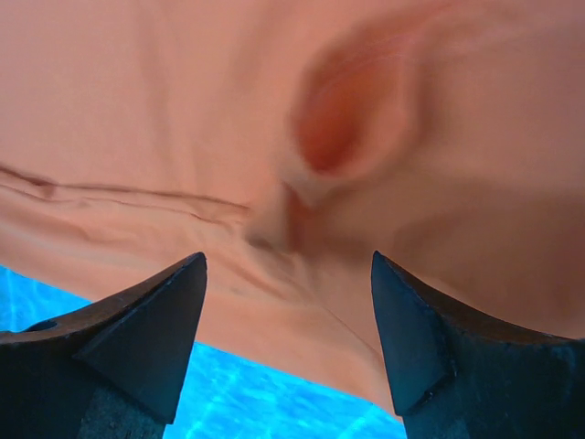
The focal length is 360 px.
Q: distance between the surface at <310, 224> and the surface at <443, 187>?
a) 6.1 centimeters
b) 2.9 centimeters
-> a
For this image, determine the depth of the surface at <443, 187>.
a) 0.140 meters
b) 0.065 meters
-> a
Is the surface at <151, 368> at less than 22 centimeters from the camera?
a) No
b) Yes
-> b
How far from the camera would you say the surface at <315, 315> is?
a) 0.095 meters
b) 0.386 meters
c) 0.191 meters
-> c
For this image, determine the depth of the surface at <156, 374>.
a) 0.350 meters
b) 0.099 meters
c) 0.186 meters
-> b
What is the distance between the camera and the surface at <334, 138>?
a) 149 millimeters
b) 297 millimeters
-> a
